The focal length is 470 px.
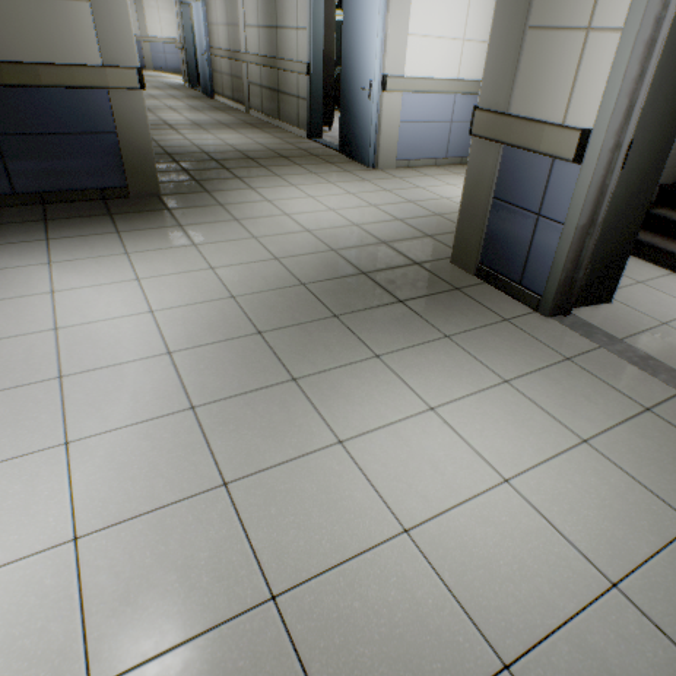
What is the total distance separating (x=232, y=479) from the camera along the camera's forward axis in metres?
1.84

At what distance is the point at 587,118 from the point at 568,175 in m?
0.31

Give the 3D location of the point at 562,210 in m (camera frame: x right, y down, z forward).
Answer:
(1.39, -0.78, 2.79)

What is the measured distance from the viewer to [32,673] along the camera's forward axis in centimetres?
128

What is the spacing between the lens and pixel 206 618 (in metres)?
1.40

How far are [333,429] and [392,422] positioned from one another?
0.27 meters

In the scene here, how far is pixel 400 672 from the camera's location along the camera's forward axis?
127 centimetres

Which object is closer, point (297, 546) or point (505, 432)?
point (297, 546)

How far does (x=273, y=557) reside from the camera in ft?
5.13

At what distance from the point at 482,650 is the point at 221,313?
88.8 inches

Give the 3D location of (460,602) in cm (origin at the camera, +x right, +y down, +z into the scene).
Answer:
(39, 83, 143)

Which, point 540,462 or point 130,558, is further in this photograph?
point 540,462

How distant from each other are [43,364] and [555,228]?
2.99 meters

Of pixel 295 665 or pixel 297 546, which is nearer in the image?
pixel 295 665

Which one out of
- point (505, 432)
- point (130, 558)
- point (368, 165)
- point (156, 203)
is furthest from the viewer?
point (368, 165)

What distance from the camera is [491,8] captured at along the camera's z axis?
620cm

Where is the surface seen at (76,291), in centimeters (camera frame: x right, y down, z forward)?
(-166, -30, 313)

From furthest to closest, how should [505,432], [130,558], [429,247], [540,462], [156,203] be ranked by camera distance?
[156,203] > [429,247] > [505,432] > [540,462] > [130,558]

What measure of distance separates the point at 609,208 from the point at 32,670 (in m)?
3.35

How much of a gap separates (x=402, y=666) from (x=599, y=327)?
2.49 meters

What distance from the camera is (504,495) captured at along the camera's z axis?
5.88ft

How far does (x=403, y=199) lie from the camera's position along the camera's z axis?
17.6ft

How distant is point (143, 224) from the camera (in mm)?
4250
